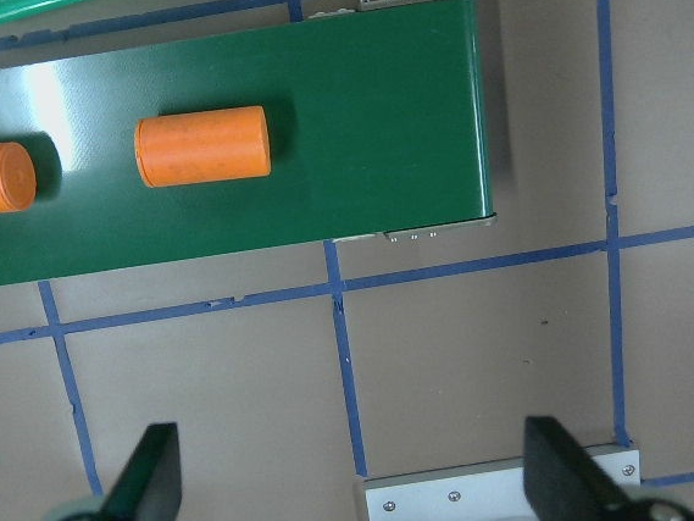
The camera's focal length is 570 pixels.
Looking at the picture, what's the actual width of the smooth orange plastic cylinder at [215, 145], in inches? 1.7 inches
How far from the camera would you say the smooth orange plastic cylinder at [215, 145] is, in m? 0.357 metres
